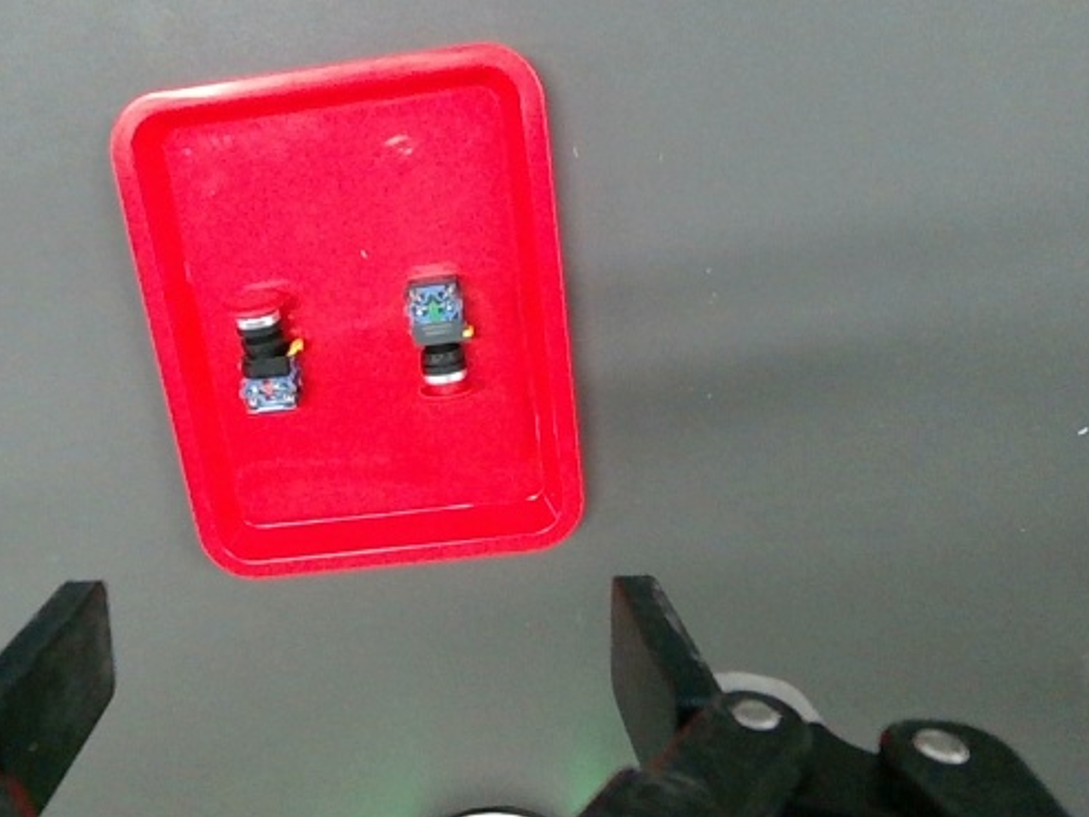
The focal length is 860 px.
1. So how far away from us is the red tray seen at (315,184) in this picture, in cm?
55.0 cm.
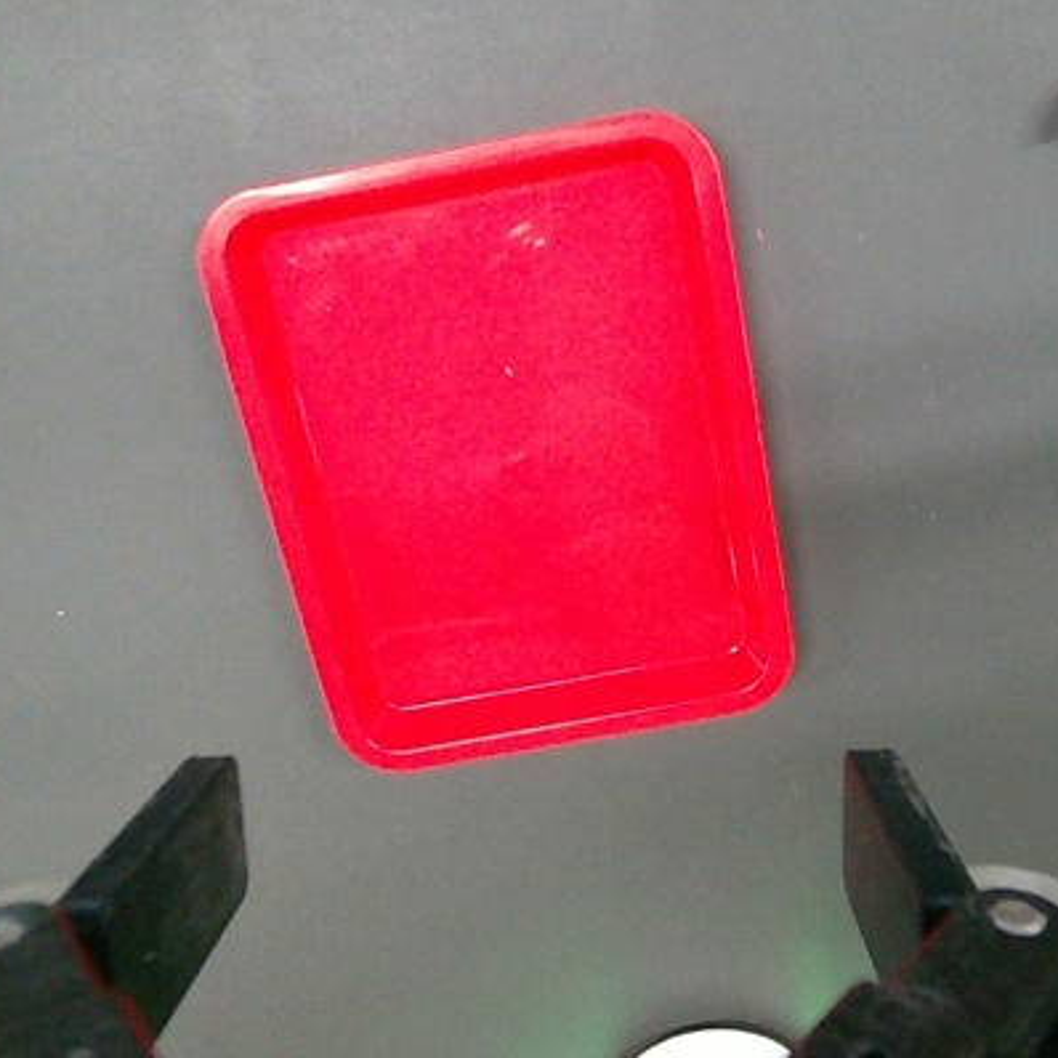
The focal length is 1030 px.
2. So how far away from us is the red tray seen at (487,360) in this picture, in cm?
55.5 cm.
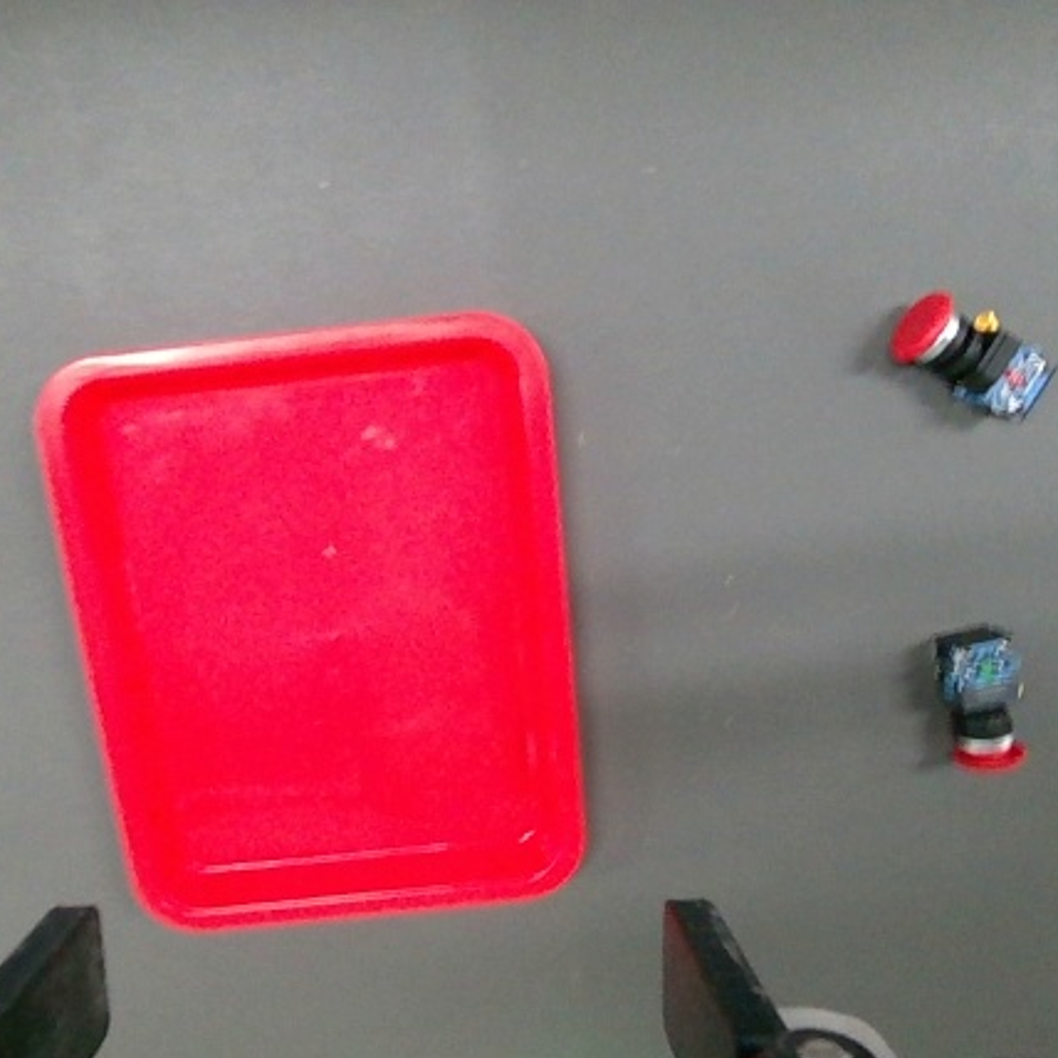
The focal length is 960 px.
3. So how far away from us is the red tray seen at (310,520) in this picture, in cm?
53.2 cm.
